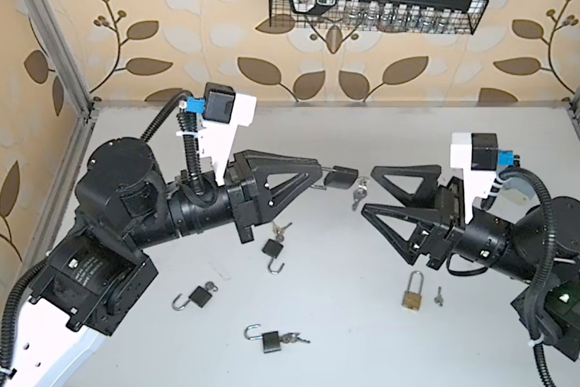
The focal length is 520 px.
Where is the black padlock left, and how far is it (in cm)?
(199, 296), 93.2 cm
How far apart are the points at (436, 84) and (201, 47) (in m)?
0.544
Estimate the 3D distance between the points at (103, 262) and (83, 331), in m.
0.059
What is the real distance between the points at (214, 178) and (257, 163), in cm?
4.5
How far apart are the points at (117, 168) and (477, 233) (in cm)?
37.0
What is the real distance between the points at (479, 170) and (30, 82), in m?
0.928
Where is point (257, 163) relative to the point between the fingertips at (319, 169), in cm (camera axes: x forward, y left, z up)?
-3.6, 6.2, 0.6
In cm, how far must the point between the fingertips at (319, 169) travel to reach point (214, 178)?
11.4
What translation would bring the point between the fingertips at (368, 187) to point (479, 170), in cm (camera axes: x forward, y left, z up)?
-6.3, -10.3, 2.1
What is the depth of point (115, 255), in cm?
47.6
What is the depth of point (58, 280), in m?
0.454
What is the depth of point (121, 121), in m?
1.225
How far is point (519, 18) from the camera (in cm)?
108.7
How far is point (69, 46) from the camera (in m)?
1.153
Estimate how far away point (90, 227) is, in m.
0.495
